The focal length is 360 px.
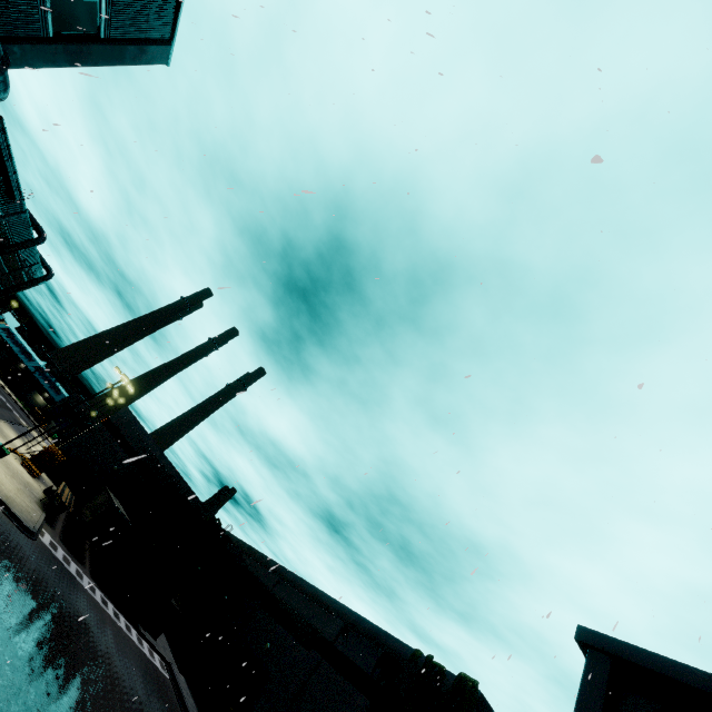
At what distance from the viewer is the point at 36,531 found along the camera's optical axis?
75.4 feet

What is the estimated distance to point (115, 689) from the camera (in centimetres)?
1720

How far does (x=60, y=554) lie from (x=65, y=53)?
1181 inches

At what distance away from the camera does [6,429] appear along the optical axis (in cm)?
4062

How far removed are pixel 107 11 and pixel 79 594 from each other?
30190mm

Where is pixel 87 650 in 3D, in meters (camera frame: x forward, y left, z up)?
(17.64, 13.31, -14.58)

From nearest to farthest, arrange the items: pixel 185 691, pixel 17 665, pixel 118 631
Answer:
pixel 17 665
pixel 118 631
pixel 185 691

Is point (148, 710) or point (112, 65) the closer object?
point (112, 65)

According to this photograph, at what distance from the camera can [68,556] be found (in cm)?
2673

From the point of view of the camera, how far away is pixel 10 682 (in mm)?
10992

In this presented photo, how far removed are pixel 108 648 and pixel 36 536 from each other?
8.73 m

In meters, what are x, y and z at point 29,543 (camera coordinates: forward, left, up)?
(21.42, 19.65, -11.28)

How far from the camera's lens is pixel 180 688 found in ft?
85.9

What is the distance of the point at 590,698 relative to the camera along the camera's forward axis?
1568 cm

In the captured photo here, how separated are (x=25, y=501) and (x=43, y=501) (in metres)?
6.84

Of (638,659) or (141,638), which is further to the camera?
(141,638)

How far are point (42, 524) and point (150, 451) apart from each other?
75.6 ft

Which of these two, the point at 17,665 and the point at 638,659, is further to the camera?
the point at 638,659

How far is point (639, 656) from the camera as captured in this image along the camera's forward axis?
15.7 meters

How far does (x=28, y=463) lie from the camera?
34.2 meters

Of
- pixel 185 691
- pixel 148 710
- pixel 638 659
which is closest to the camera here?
pixel 638 659

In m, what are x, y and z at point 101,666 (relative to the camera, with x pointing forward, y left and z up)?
(17.70, 12.64, -15.46)

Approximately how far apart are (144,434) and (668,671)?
54.2 meters
